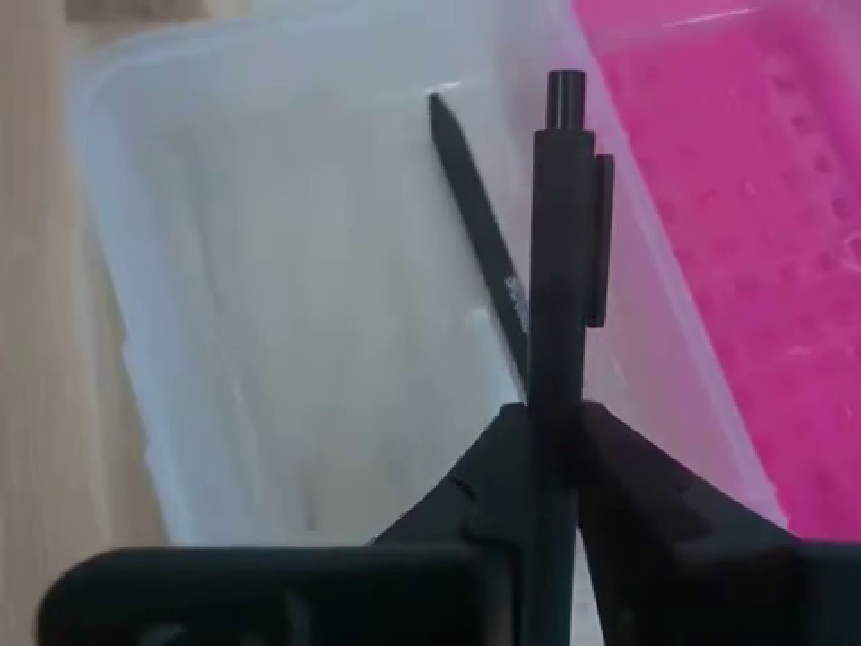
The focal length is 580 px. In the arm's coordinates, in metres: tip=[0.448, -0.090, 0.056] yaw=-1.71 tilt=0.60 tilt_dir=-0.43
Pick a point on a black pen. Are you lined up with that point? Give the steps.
Black pen: pixel (564, 270)
Where the gripper would land, going straight down: (484, 436)
Error right in the picture ≈ -0.002 m
Error up in the picture ≈ 0.025 m
Picture right, in the arm's axes = (cos(yaw), sin(yaw)) = (cos(-1.71), sin(-1.71)) = (-0.139, -0.990)
Picture up, in the arm's axes = (-sin(yaw), cos(yaw)) = (0.990, -0.139)
Move = error right · picture right + error up · picture up = -0.002 · (-0.139, -0.990) + 0.025 · (0.990, -0.139) = (0.025, -0.001) m
New position = tip + move = (0.448, -0.090) + (0.025, -0.001) = (0.473, -0.091) m
Distance to move = √(0.025² + (-0.001)²) = 0.025 m
Lined up (within 0.02 m)? 0.025 ≥ 0.02, so no
